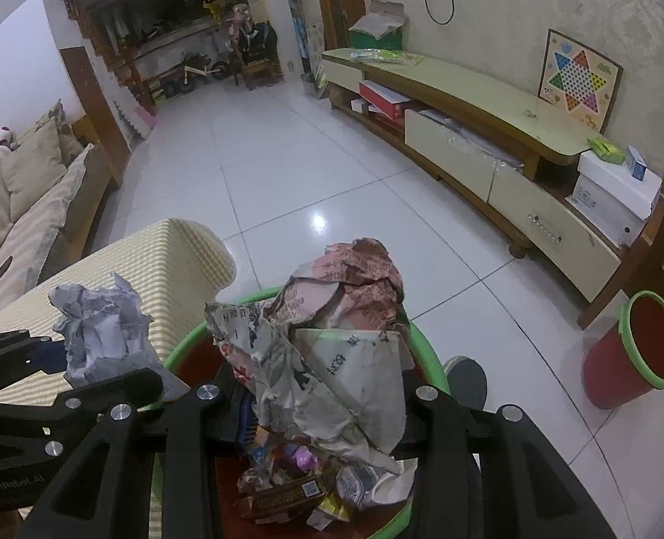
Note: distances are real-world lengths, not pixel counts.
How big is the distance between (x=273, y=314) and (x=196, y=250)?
1.522ft

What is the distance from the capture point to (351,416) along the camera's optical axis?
71 millimetres

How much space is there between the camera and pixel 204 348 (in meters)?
0.26

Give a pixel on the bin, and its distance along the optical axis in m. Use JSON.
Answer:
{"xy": [426, 349], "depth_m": 0.206}

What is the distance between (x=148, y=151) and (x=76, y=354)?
2491mm

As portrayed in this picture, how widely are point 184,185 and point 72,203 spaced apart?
63.2 cm

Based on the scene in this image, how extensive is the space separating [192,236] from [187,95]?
385.0 cm

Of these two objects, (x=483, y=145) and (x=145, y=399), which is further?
(x=483, y=145)

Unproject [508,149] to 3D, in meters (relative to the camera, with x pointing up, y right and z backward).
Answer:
(0.349, 0.527, -0.706)

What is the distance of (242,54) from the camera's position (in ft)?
7.16

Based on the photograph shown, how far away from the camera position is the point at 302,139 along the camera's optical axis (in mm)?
1504

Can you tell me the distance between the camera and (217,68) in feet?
10.69

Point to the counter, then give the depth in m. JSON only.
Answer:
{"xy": [162, 258], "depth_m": 0.364}

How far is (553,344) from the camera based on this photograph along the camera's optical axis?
0.63 meters

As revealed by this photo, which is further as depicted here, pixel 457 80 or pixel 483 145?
pixel 457 80

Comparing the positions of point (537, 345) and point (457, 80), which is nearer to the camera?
point (537, 345)

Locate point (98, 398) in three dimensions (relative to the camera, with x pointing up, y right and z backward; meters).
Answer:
(-0.055, -0.096, -0.085)

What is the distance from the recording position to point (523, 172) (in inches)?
26.96

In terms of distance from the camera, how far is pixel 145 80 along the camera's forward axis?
292.6 cm
